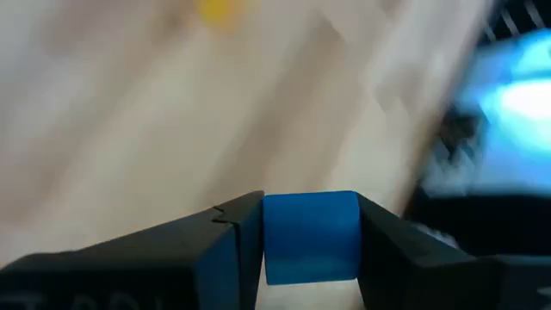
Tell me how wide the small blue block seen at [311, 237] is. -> Around 0.029 m across.
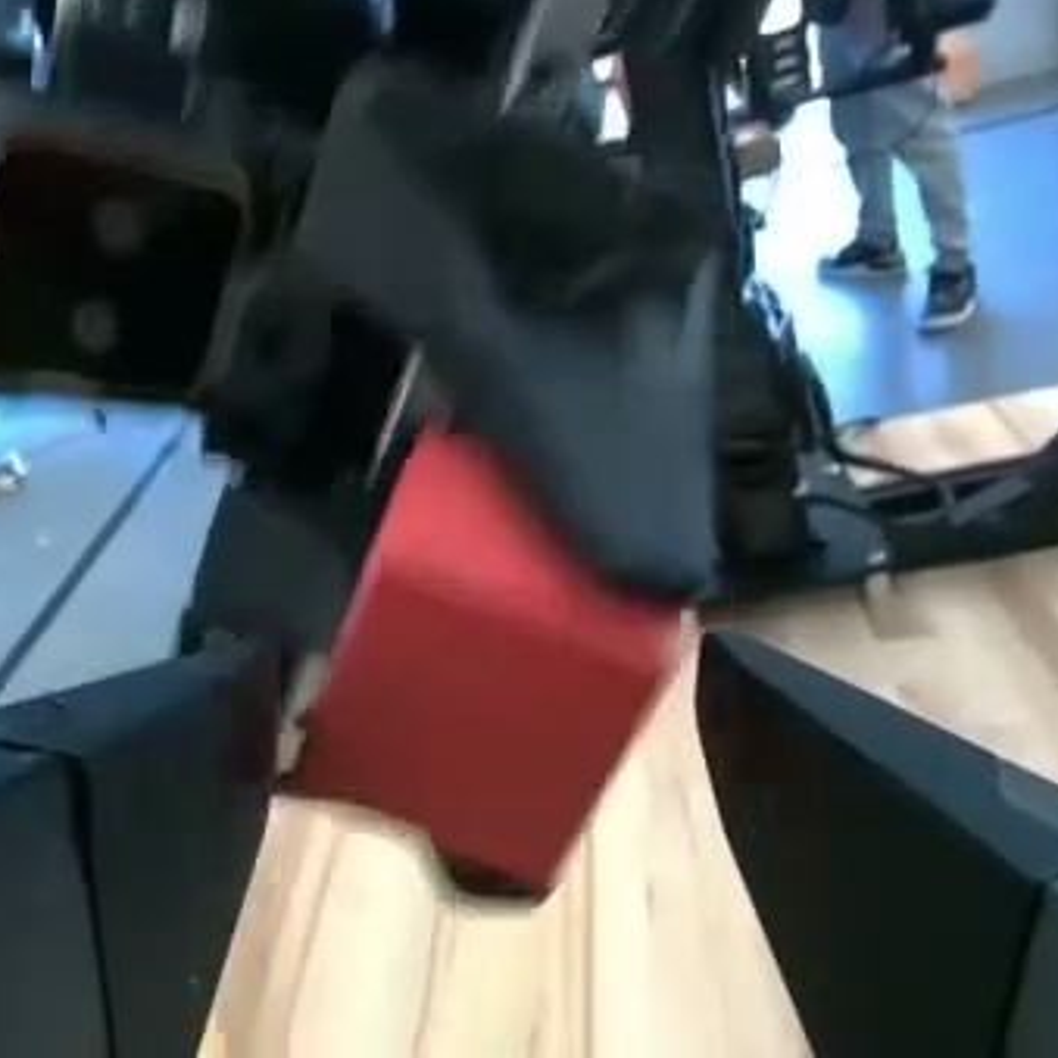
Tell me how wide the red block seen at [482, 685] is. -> Around 0.030 m across.
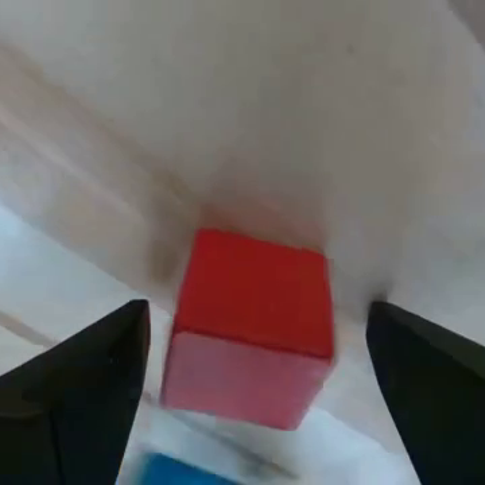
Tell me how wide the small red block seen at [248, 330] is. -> Around 0.033 m across.
